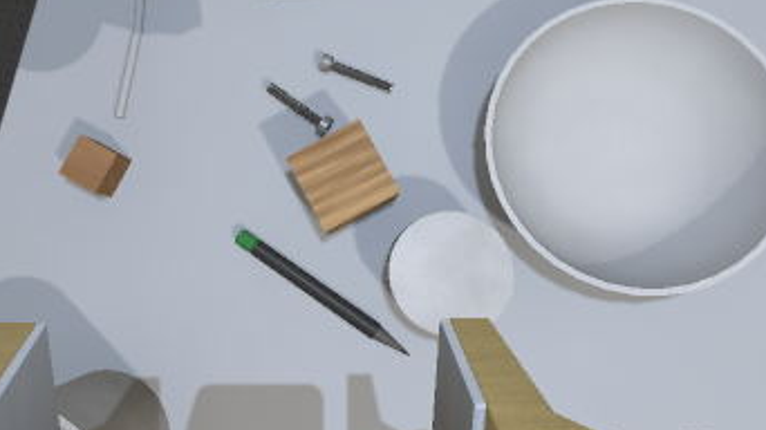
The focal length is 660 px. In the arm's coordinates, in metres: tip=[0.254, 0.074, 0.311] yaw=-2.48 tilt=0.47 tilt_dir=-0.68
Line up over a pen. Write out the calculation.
Pen: pixel (316, 290)
Spot straight below the gripper: (326, 292)
Error right in the image ≈ -0.004 m
Error up in the image ≈ 0.001 m
Image right, in the arm's axes = (cos(yaw), sin(yaw)) = (cos(-2.48), sin(-2.48)) = (-0.789, -0.614)
Image up, in the arm's axes = (-sin(yaw), cos(yaw)) = (0.614, -0.789)
Move = error right * image right + error up * image up = -0.004 * (-0.789, -0.614) + 0.001 * (0.614, -0.789) = (0.004, 0.002) m
New position = tip + move = (0.254, 0.074) + (0.004, 0.002) = (0.258, 0.076) m
Distance to move = sqrt(0.004^2 + 0.002^2) = 0.004 m
Lined up to begin with (within 0.02 m)? 0.004 < 0.02, so yes
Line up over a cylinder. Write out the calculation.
Cylinder: pixel (451, 269)
Spot straight below the gripper: (326, 292)
Error right in the image ≈ 0.060 m
Error up in the image ≈ 0.012 m
Image right, in the arm's axes = (cos(yaw), sin(yaw)) = (cos(-2.48), sin(-2.48)) = (-0.789, -0.614)
Image up, in the arm's axes = (-sin(yaw), cos(yaw)) = (0.614, -0.789)
Move = error right * image right + error up * image up = 0.060 * (-0.789, -0.614) + 0.012 * (0.614, -0.789) = (-0.040, -0.046) m
New position = tip + move = (0.254, 0.074) + (-0.040, -0.046) = (0.214, 0.028) m
Distance to move = sqrt((-0.040)^2 + (-0.046)^2) = 0.061 m
Lined up to begin with (within 0.02 m)? 0.061 >= 0.02, so no
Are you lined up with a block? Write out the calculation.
Block: pixel (343, 178)
Spot straight below the gripper: (326, 292)
Error right in the image ≈ 0.010 m
Error up in the image ≈ 0.054 m
Image right, in the arm's axes = (cos(yaw), sin(yaw)) = (cos(-2.48), sin(-2.48)) = (-0.789, -0.614)
Image up, in the arm's axes = (-sin(yaw), cos(yaw)) = (0.614, -0.789)
Move = error right * image right + error up * image up = 0.010 * (-0.789, -0.614) + 0.054 * (0.614, -0.789) = (0.025, -0.049) m
New position = tip + move = (0.254, 0.074) + (0.025, -0.049) = (0.279, 0.025) m
Distance to move = sqrt(0.025^2 + (-0.049)^2) = 0.055 m
Lined up (within 0.02 m)? 0.055 >= 0.02, so no
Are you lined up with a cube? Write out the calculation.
Cube: pixel (95, 166)
Spot straight below the gripper: (326, 292)
Error right in the image ≈ -0.117 m
Error up in the image ≈ 0.065 m
Image right, in the arm's axes = (cos(yaw), sin(yaw)) = (cos(-2.48), sin(-2.48)) = (-0.789, -0.614)
Image up, in the arm's axes = (-sin(yaw), cos(yaw)) = (0.614, -0.789)
Move = error right * image right + error up * image up = -0.117 * (-0.789, -0.614) + 0.065 * (0.614, -0.789) = (0.132, 0.021) m
New position = tip + move = (0.254, 0.074) + (0.132, 0.021) = (0.386, 0.095) m
Distance to move = sqrt(0.132^2 + 0.021^2) = 0.134 m
Lined up (within 0.02 m)? 0.134 >= 0.02, so no
